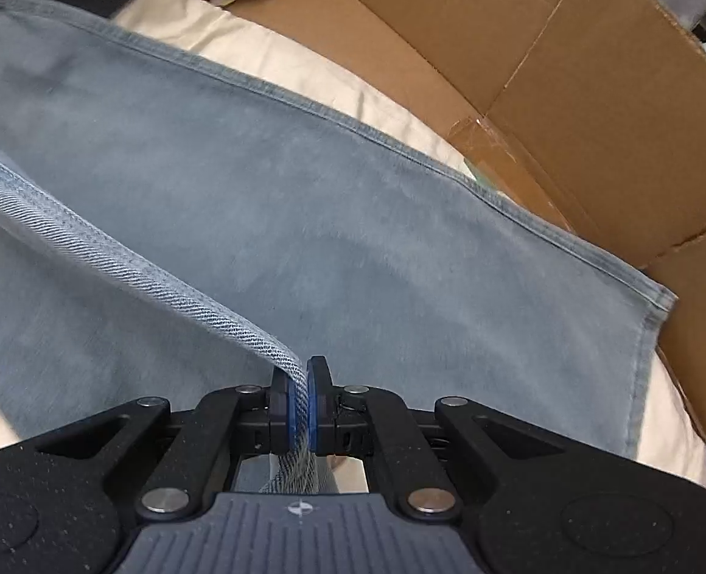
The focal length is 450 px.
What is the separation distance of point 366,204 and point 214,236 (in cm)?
12.4

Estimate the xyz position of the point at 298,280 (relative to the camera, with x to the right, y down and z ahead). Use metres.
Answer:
(-0.040, -0.004, 0.331)

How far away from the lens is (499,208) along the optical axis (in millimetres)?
383

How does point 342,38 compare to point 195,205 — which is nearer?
point 195,205

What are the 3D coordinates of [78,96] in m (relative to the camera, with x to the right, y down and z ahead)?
(-0.248, -0.171, 0.323)

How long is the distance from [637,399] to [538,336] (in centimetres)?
13.4

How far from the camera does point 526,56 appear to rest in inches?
13.80

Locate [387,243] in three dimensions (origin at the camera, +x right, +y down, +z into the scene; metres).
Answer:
(0.028, -0.034, 0.352)

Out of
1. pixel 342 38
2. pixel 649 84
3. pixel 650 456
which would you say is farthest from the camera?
pixel 342 38

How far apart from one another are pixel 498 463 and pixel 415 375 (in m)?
0.27

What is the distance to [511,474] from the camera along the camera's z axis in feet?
0.21

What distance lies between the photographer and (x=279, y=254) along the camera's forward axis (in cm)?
33.2

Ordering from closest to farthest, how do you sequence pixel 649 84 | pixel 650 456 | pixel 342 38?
pixel 649 84 < pixel 650 456 < pixel 342 38

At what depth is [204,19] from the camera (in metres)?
0.38

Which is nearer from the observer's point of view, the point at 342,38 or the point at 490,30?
the point at 490,30

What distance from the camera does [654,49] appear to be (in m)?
0.25

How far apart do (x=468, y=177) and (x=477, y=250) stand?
0.07m

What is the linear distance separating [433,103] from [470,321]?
0.23 meters

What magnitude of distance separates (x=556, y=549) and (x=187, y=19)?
18.90 inches

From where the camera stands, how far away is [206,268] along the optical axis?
12.54 inches

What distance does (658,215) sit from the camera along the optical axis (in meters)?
0.33

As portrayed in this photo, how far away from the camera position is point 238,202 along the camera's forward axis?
336 millimetres

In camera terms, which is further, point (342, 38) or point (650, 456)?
point (342, 38)
